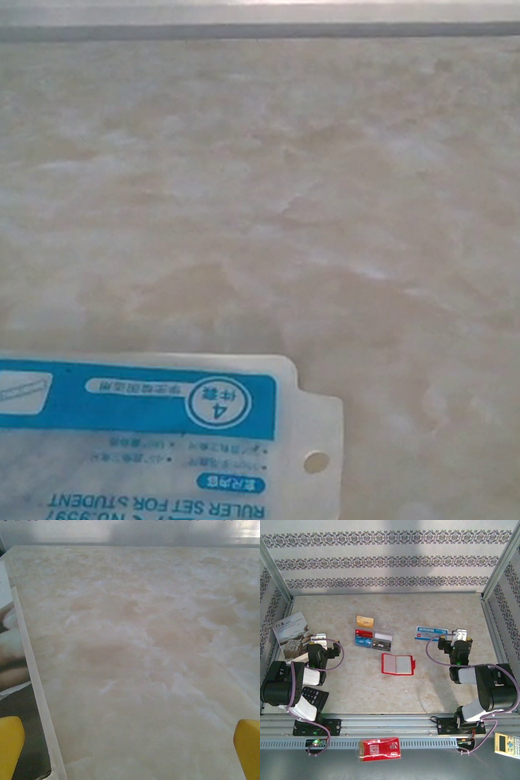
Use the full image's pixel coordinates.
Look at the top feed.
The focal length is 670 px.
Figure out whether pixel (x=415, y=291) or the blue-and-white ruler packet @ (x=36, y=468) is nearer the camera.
The blue-and-white ruler packet @ (x=36, y=468)
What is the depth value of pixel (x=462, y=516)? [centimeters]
19 centimeters
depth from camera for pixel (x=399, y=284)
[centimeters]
26 centimeters
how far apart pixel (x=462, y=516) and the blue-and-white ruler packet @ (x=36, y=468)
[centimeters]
12 centimeters
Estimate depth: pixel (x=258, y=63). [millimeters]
398 millimeters
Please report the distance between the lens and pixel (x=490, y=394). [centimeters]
22 centimeters
